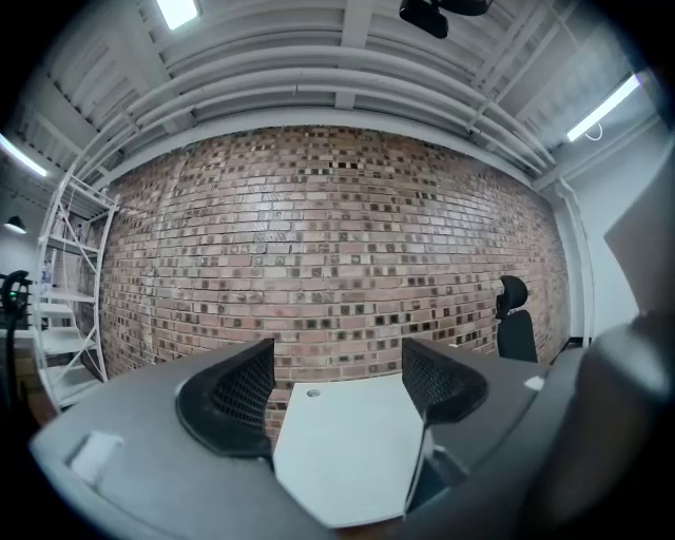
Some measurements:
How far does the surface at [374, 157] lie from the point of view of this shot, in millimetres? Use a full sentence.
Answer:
The estimated depth of the surface at [374, 157] from the camera is 901 mm.
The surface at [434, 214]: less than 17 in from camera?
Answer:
No
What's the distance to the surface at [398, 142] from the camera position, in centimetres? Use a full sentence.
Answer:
The estimated depth of the surface at [398, 142] from the camera is 95.7 cm.
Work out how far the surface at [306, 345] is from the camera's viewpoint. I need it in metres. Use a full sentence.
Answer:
Measured from the camera, the surface at [306, 345] is 0.668 m away.
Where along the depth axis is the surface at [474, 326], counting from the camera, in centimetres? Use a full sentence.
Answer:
The range from the camera to the surface at [474, 326] is 76.1 cm.
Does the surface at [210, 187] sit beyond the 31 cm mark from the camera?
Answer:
Yes
